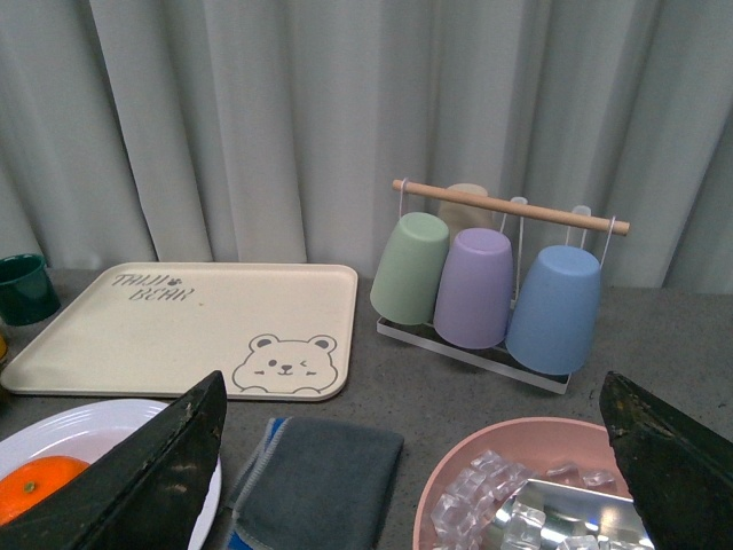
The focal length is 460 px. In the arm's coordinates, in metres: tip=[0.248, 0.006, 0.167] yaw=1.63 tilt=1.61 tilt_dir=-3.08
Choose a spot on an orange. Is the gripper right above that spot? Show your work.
Orange: pixel (29, 484)
Spot straight below the gripper: below the picture
Offset right in the picture ~ -0.260 m
Offset up in the picture ~ 0.142 m
Picture right, in the arm's axes = (cos(yaw), sin(yaw)) = (cos(1.63), sin(1.63)) = (-0.059, 0.998)
Picture up, in the arm's axes = (-sin(yaw), cos(yaw)) = (-0.998, -0.059)
Move = offset right * picture right + offset up * picture up = -0.260 * (-0.059, 0.998) + 0.142 * (-0.998, -0.059) = (-0.126, -0.268) m
Goal = tip + move = (0.248, 0.006) + (-0.126, -0.268) = (0.122, -0.262) m
Length of the move = sqrt((-0.126)**2 + (-0.268)**2) = 0.296 m
Lined up (within 0.02 m)? 0.296 >= 0.02, so no
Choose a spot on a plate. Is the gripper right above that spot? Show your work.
Plate: pixel (83, 432)
Spot straight below the gripper: below the picture
Offset right in the picture ~ -0.278 m
Offset up in the picture ~ 0.224 m
Picture right, in the arm's axes = (cos(yaw), sin(yaw)) = (cos(1.63), sin(1.63)) = (-0.059, 0.998)
Picture up, in the arm's axes = (-sin(yaw), cos(yaw)) = (-0.998, -0.059)
Move = offset right * picture right + offset up * picture up = -0.278 * (-0.059, 0.998) + 0.224 * (-0.998, -0.059) = (-0.207, -0.291) m
Goal = tip + move = (0.248, 0.006) + (-0.207, -0.291) = (0.041, -0.285) m
Length of the move = sqrt((-0.207)**2 + (-0.291)**2) = 0.357 m
Lined up (within 0.02 m)? 0.357 >= 0.02, so no
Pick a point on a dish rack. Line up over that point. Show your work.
Dish rack: pixel (495, 360)
Spot straight below the gripper: below the picture
Offset right in the picture ~ 0.124 m
Offset up in the picture ~ 0.324 m
Picture right, in the arm's axes = (cos(yaw), sin(yaw)) = (cos(1.63), sin(1.63)) = (-0.059, 0.998)
Picture up, in the arm's axes = (-sin(yaw), cos(yaw)) = (-0.998, -0.059)
Move = offset right * picture right + offset up * picture up = 0.124 * (-0.059, 0.998) + 0.324 * (-0.998, -0.059) = (-0.331, 0.105) m
Goal = tip + move = (0.248, 0.006) + (-0.331, 0.105) = (-0.083, 0.111) m
Length of the move = sqrt((-0.331)**2 + 0.105**2) = 0.347 m
Lined up before the move (within 0.02 m)? 0.347 >= 0.02, so no
